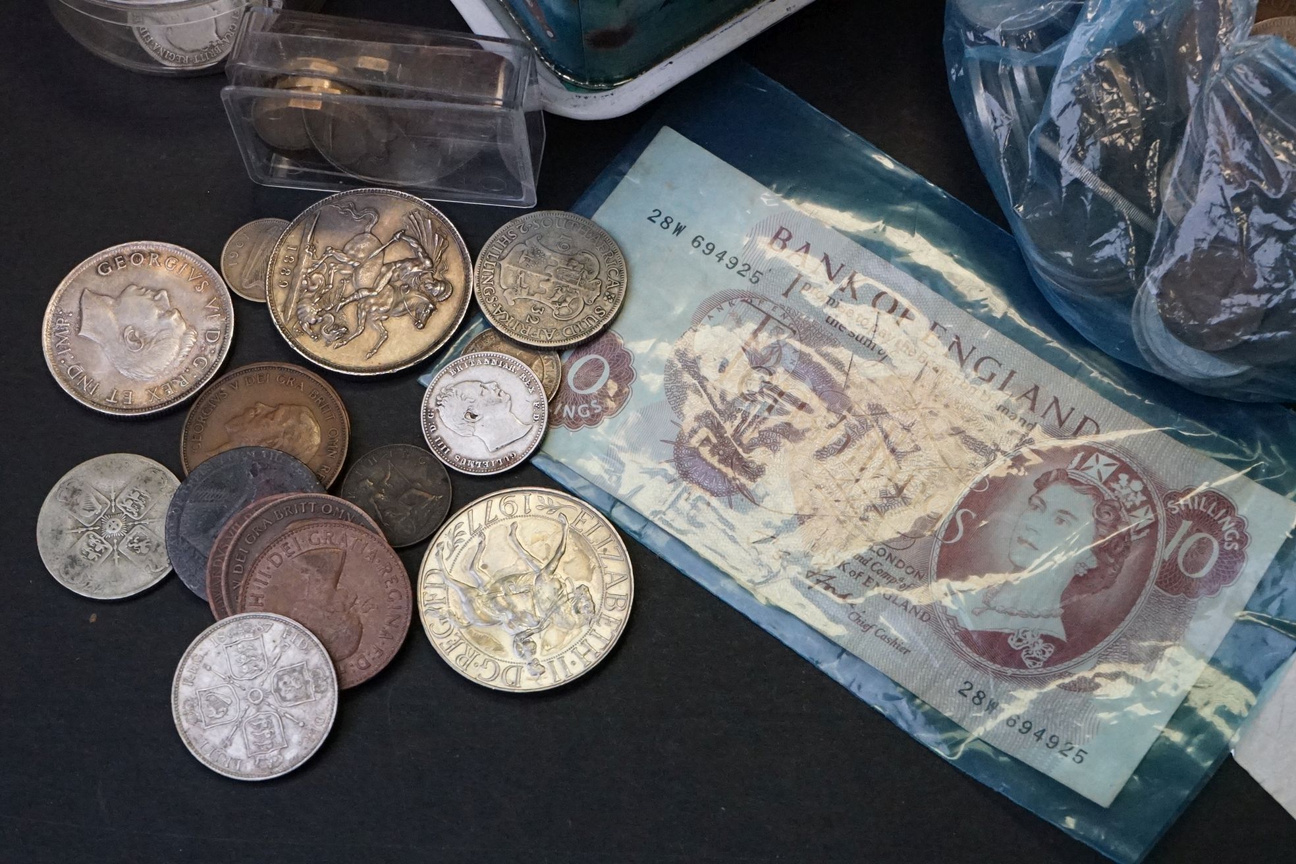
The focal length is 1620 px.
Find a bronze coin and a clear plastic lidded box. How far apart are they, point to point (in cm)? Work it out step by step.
Bronze coin: pixel (336, 592), depth ≈ 29.0 cm
Clear plastic lidded box: pixel (385, 108), depth ≈ 29.9 cm
Difference across the image ≈ 8.9 cm
Depth difference = 29.9 - 29.0 = 0.9 cm
Distance = √(difference across the image² + depth difference²) = √(8.9² + 0.9²) = 8.9 cm
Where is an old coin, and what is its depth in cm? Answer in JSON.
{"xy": [525, 589], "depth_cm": 29.3}
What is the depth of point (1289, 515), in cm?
29.6
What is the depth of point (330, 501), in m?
0.29
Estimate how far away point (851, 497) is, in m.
0.30
